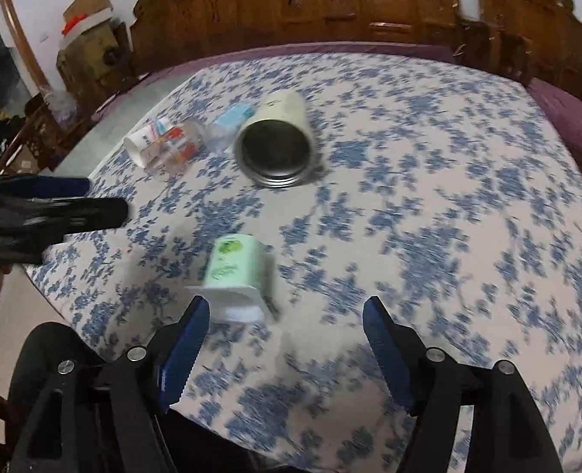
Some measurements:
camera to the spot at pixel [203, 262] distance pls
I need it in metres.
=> 0.275 m
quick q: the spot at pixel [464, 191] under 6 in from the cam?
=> no
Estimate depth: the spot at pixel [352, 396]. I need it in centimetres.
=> 17.4 cm
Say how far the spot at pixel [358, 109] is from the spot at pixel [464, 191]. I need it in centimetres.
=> 22.0 cm
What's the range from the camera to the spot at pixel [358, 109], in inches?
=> 15.3 in
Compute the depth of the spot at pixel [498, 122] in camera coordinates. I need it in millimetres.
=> 329 mm
